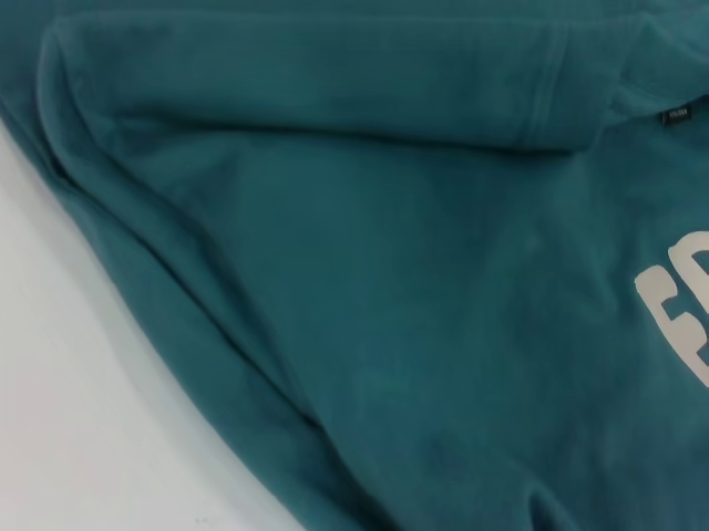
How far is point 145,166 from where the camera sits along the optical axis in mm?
231

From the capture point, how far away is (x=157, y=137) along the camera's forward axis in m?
0.24

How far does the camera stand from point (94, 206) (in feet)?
0.74

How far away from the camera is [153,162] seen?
23.2 cm

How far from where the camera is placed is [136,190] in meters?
0.23
